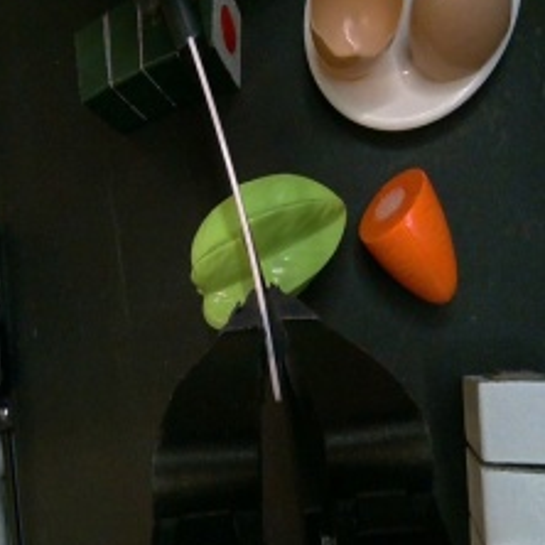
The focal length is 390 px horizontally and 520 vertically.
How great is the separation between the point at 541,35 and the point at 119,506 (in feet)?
0.957

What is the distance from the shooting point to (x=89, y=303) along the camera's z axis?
0.818 ft

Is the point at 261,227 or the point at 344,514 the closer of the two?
the point at 344,514

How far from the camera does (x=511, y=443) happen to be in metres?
0.141

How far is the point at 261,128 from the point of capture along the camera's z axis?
225 mm

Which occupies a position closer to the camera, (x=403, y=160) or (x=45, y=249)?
(x=403, y=160)

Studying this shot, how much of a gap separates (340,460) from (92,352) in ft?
0.706

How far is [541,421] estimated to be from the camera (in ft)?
0.456

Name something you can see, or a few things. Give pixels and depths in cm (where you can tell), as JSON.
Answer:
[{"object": "starfruit", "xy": [268, 244], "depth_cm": 17.5}, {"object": "flat cream blade", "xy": [224, 150]}]

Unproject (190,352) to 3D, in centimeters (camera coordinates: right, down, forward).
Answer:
(-4.8, 3.5, 22.3)

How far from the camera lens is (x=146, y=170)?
0.247 metres

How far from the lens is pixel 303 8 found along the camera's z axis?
225 millimetres

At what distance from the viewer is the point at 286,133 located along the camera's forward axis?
22.0 centimetres

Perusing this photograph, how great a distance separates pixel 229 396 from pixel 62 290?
8.68 inches

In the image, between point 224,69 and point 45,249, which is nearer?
point 224,69

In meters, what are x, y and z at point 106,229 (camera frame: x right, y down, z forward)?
(-0.110, -0.021, 0.252)

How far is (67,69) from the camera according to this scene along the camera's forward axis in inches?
11.03

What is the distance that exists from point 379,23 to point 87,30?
16.8cm
